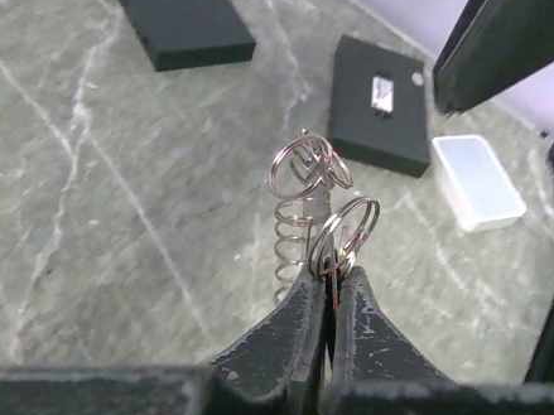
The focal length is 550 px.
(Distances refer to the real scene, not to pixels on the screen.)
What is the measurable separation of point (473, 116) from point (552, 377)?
0.314m

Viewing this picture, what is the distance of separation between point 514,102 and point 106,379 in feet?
2.306

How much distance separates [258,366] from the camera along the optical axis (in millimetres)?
80

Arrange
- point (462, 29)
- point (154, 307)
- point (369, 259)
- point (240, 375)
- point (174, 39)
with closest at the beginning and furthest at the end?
point (240, 375) → point (462, 29) → point (154, 307) → point (369, 259) → point (174, 39)

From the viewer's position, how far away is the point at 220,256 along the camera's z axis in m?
0.435

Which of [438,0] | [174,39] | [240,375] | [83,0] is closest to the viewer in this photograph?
[240,375]

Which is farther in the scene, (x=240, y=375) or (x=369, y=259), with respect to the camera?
(x=369, y=259)

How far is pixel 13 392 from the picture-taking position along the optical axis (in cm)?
3.6

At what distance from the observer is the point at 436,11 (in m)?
0.680

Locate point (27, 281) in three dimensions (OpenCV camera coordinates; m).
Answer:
(-0.164, 0.050, 0.392)

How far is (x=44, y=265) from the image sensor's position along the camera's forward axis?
401 millimetres

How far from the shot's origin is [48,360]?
0.367 meters

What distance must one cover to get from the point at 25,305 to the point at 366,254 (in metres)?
0.257

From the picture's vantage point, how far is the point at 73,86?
0.498 metres

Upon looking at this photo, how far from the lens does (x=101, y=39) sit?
0.537m

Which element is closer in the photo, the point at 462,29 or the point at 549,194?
the point at 462,29

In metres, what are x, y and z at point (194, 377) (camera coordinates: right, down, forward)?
(-0.005, 0.011, 0.036)

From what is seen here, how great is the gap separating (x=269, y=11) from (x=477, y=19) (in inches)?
21.46

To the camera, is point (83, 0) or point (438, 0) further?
point (438, 0)

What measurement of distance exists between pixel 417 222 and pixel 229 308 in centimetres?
19.9

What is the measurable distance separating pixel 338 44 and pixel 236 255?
309mm

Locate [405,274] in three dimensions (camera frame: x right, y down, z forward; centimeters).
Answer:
(11.4, 5.9, 46.6)

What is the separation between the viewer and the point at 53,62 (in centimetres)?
50.7
